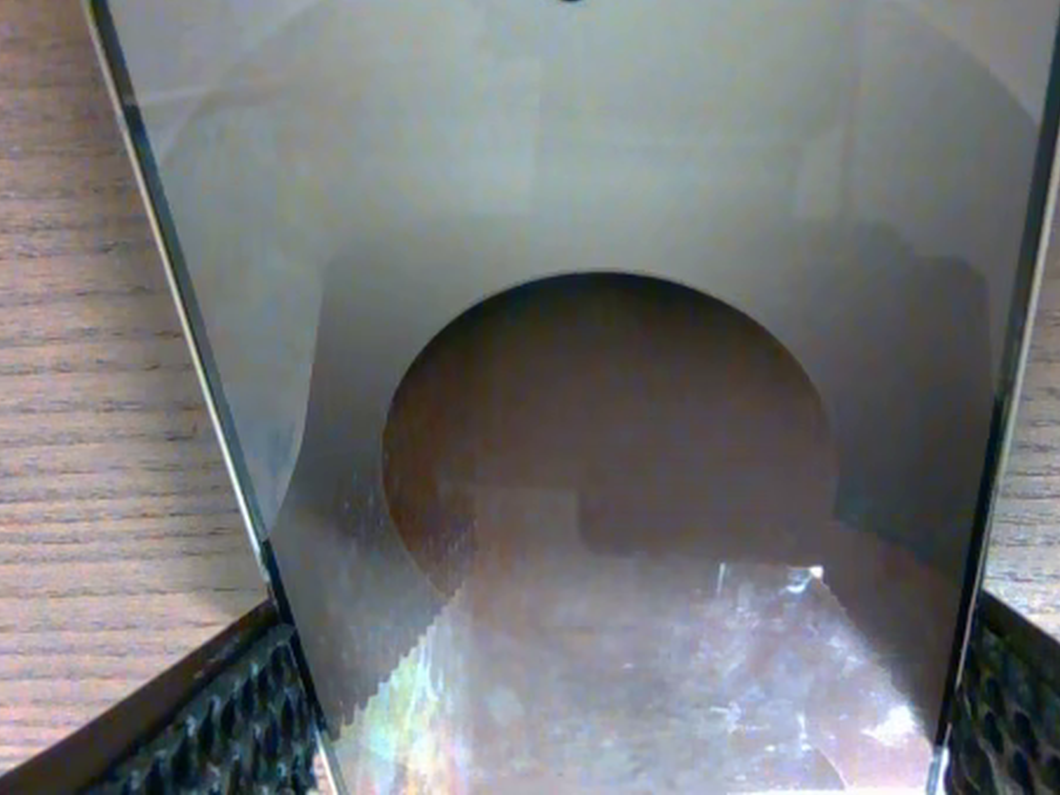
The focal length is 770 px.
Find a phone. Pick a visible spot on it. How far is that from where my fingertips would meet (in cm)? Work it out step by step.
Where the fingertips would meet: pixel (613, 644), depth ≈ 9.5 cm
Phone: pixel (601, 205), depth ≈ 6.5 cm
Forward = object depth − fingertip depth = 6.5 − 9.5 = -3.0 cm
Right of the fingertips ≈ -0.1 cm
Down from the fingertips ≈ -4.8 cm
Total distance = √(forward² + right² + down²) = √((-3.0)² + (-0.1)² + (-4.8)²) = 5.7 cm
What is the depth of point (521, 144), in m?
0.063
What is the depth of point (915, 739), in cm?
8.7
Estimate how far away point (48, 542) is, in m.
0.091
